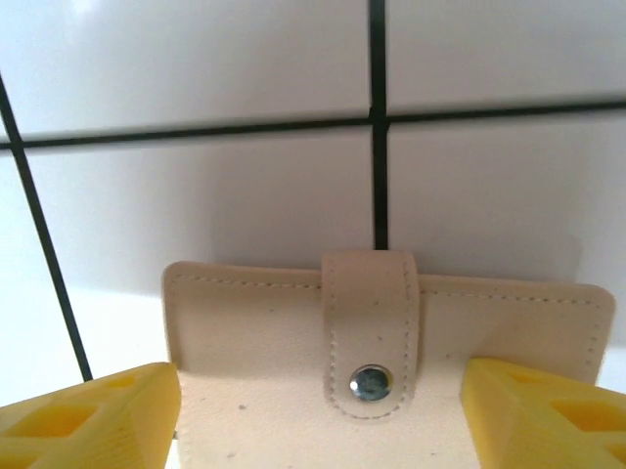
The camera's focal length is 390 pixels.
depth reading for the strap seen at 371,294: 87 mm.
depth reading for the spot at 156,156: 102 mm.
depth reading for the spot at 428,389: 95 mm.
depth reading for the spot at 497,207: 93 mm.
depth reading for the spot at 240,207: 103 mm.
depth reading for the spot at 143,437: 76 mm.
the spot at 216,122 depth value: 97 mm.
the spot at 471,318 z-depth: 89 mm.
